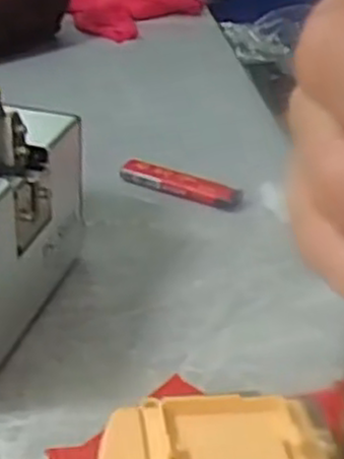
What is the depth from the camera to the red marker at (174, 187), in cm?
49.2
